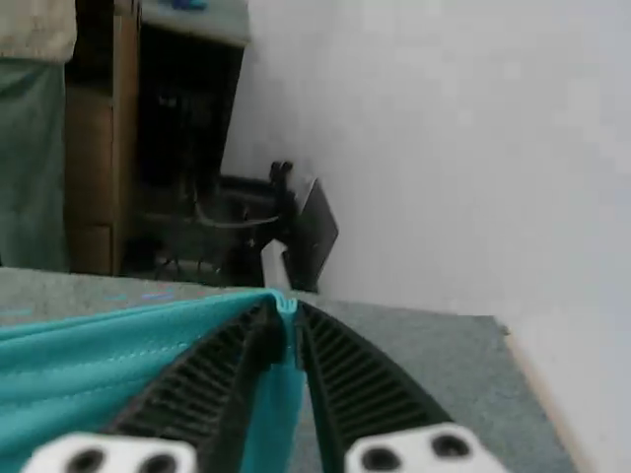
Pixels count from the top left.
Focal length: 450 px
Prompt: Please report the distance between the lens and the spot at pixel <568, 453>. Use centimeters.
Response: The range from the camera to the spot at pixel <568, 453> is 44.9 centimeters.

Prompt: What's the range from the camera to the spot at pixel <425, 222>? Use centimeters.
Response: The distance between the lens and the spot at pixel <425, 222> is 71.7 centimeters.

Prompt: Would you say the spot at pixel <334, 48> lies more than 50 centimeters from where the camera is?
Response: Yes.

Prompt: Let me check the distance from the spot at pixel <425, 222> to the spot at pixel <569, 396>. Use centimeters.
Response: The distance from the spot at pixel <425, 222> to the spot at pixel <569, 396> is 32.2 centimeters.

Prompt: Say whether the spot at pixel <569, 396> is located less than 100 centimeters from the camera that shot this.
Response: Yes.

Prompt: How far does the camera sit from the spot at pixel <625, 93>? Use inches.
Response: The spot at pixel <625, 93> has a depth from the camera of 17.2 inches.

